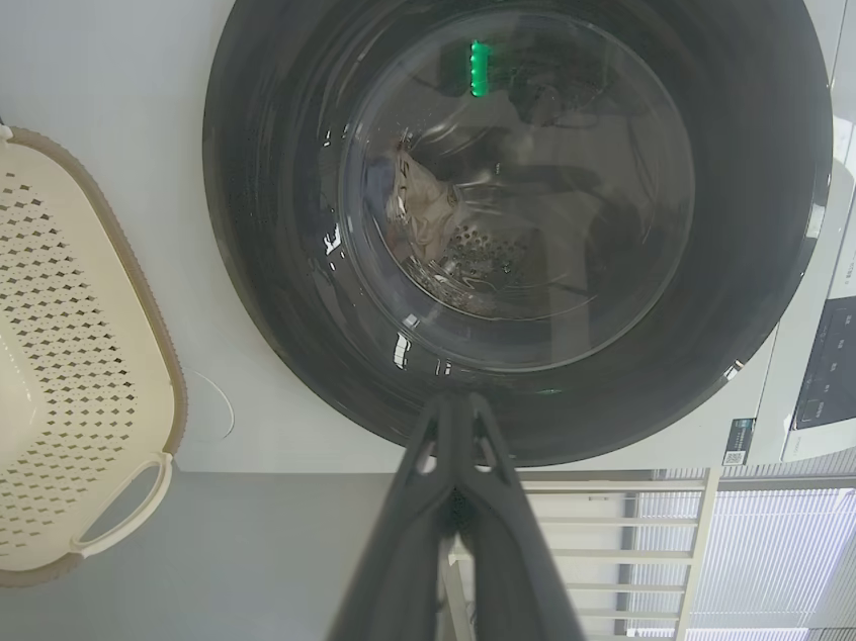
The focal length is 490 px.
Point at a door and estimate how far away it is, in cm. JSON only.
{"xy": [277, 269], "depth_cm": 42.3}
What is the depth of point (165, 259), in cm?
46.8
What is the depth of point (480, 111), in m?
0.413
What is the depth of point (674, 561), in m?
1.895
